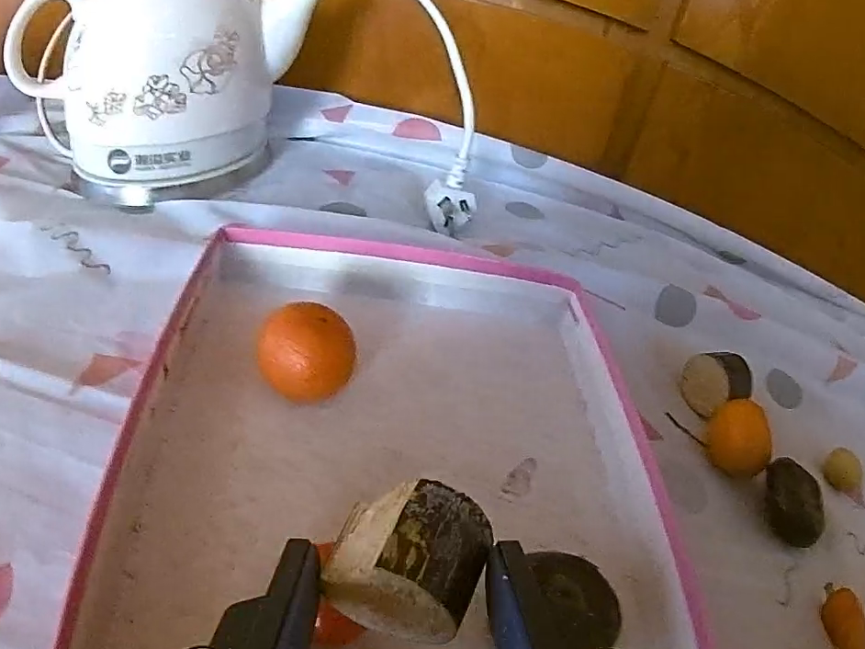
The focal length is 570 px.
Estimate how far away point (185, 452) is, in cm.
19.8
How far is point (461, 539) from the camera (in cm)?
10.9
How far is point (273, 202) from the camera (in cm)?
34.4
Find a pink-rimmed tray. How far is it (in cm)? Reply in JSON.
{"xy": [103, 501], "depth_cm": 14.9}
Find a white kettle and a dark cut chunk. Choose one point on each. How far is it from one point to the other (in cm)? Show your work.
White kettle: pixel (167, 69), depth ≈ 26.7 cm
Dark cut chunk: pixel (420, 547), depth ≈ 10.5 cm
Difference across the image ≈ 26.3 cm
Depth difference = 26.7 - 10.5 = 16.2 cm
Straight-line distance = √(difference across the image² + depth difference²) = √(26.3² + 16.2²) = 30.9 cm
